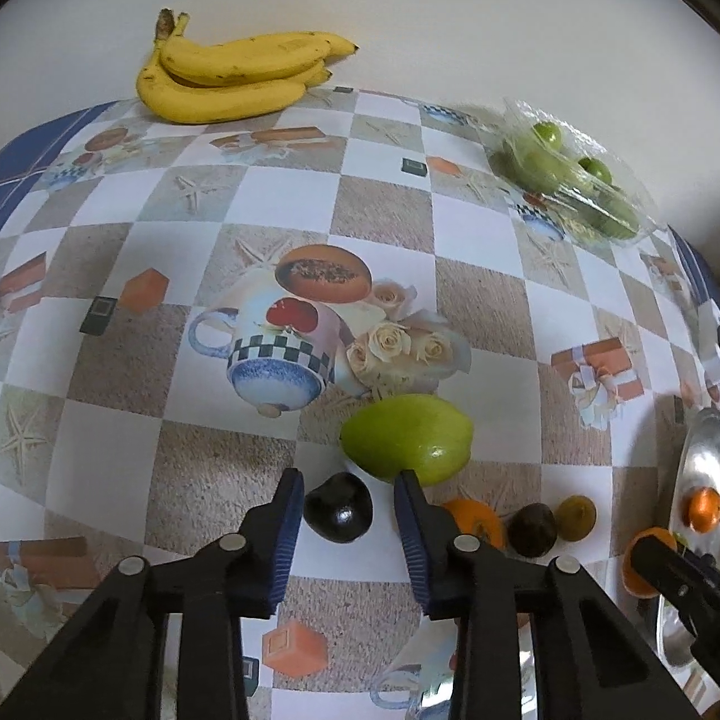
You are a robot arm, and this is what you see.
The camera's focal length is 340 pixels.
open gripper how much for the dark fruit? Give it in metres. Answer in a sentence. For the dark fruit, the width is 0.027 m.
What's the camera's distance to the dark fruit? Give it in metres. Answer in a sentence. The distance from the camera to the dark fruit is 0.124 m.
